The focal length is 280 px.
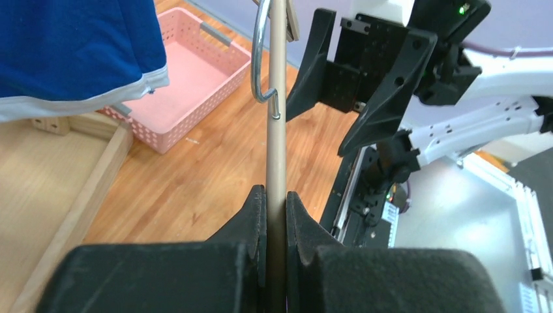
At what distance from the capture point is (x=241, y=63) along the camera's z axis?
2.075ft

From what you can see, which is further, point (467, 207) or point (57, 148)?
point (467, 207)

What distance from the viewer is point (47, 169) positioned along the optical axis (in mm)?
424

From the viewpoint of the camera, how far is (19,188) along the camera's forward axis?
398 mm

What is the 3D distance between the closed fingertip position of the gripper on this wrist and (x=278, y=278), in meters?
0.050

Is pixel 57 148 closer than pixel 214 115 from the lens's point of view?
Yes

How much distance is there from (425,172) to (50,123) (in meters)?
0.814

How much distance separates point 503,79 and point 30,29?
49.1 centimetres

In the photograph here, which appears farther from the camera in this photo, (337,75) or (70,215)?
(70,215)

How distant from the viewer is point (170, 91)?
23.11 inches

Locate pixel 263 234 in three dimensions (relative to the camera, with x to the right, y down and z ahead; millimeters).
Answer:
(-6, 24, 90)

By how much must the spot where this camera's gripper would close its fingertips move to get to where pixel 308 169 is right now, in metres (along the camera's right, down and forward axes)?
(0.060, 0.003, 0.463)

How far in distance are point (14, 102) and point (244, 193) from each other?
0.361 m

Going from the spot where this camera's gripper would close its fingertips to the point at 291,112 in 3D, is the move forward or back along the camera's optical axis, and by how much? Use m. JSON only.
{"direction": "forward", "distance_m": 0.136}

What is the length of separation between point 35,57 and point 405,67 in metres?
0.274

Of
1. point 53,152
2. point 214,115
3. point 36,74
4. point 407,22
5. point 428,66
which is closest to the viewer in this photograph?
point 36,74

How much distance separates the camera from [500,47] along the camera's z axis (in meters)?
0.602

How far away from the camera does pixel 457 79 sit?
1.126 ft

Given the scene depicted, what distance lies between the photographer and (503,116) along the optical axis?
464mm

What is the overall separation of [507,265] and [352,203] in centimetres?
43.3

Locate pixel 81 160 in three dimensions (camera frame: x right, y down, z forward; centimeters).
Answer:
(-32.2, 0.2, 44.7)

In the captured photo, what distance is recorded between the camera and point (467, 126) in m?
0.490

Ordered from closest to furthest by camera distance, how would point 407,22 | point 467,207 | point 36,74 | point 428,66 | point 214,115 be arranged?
point 36,74
point 407,22
point 428,66
point 214,115
point 467,207

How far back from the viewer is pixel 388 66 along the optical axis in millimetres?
272

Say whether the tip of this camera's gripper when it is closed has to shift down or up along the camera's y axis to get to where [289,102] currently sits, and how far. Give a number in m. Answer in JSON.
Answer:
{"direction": "up", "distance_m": 0.074}

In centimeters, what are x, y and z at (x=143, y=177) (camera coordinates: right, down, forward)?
(-23.3, 3.0, 47.5)

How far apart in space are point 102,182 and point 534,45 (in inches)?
33.21
